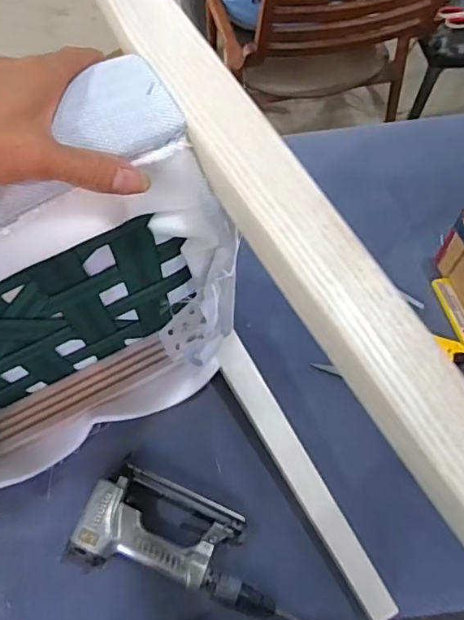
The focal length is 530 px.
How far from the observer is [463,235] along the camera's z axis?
2.543ft

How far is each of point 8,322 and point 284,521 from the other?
44.8cm

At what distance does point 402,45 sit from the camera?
1525 mm

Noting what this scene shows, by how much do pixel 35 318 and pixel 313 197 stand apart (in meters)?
0.36

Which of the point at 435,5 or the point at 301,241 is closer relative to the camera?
the point at 301,241

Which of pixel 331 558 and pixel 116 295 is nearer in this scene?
pixel 116 295

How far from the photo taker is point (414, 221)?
2.982 feet

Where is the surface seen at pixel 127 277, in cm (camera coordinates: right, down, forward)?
(-12.0, -3.9, 57.0)

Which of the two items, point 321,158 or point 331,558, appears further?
point 321,158

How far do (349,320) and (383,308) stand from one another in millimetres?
18

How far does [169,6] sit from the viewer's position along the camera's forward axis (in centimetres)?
32.6

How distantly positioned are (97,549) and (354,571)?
0.31 metres

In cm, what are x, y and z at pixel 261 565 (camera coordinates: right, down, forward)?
(2.9, 32.2, 72.7)

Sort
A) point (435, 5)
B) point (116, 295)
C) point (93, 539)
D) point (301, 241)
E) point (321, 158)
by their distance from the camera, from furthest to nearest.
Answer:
point (435, 5) > point (321, 158) > point (93, 539) > point (116, 295) > point (301, 241)

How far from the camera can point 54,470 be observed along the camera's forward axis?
742 mm

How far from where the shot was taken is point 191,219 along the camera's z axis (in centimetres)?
34.1

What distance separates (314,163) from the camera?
895mm

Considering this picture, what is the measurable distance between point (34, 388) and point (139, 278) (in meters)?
0.27

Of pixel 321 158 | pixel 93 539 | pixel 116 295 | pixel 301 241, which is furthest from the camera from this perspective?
pixel 321 158

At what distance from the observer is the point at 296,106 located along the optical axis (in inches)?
78.52

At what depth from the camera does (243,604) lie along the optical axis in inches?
26.64

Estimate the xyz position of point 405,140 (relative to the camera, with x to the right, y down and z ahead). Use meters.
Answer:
(0.314, -0.325, 0.993)

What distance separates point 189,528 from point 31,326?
1.135ft
